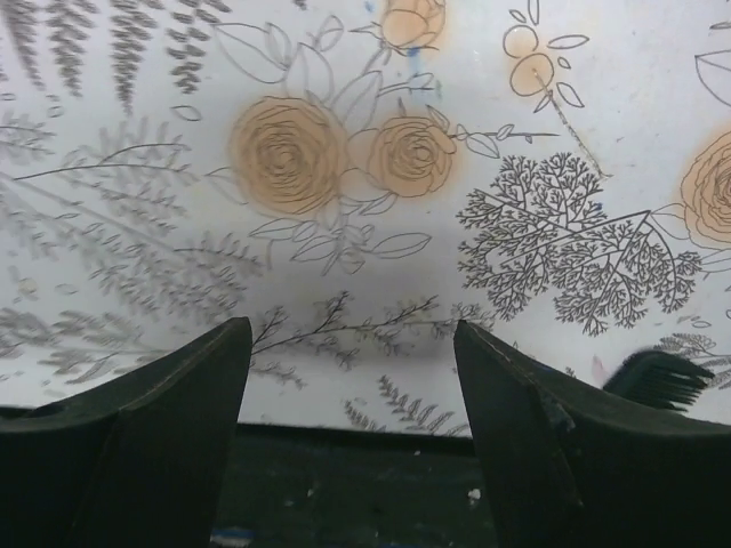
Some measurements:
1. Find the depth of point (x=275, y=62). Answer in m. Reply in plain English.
The distance from the camera to point (x=275, y=62) is 0.138 metres.
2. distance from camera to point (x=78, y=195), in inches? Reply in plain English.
Point (x=78, y=195) has a depth from the camera of 6.4 inches.
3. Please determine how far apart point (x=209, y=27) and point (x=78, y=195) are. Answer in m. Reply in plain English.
The Euclidean distance from point (x=209, y=27) to point (x=78, y=195) measures 0.078 metres.
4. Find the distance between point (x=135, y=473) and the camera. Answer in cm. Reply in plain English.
The estimated depth of point (x=135, y=473) from the camera is 7.4 centimetres.
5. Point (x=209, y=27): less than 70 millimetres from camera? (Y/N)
N
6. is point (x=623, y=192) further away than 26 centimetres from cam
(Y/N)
N
